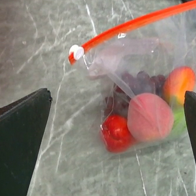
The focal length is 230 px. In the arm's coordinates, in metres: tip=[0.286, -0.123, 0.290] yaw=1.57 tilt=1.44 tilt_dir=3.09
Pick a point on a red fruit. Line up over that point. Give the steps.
Red fruit: at (114, 132)
Spot straight below the gripper: (64, 161)
Error right in the image ≈ 0.063 m
Error up in the image ≈ 0.038 m
Image right, in the arm's axes = (cos(yaw), sin(yaw)) = (cos(1.57), sin(1.57)) = (0.001, 1.000)
Image up, in the arm's axes = (-sin(yaw), cos(yaw)) = (-1.000, 0.001)
Move = error right × image right + error up × image up = 0.063 × (0.001, 1.000) + 0.038 × (-1.000, 0.001) = (-0.038, 0.063) m
Goal = tip + move = (0.286, -0.123) + (-0.038, 0.063) = (0.248, -0.060) m
Distance to move = √((-0.038)² + 0.063²) = 0.074 m
Already lined up (within 0.02 m)? 0.074 ≥ 0.02, so no
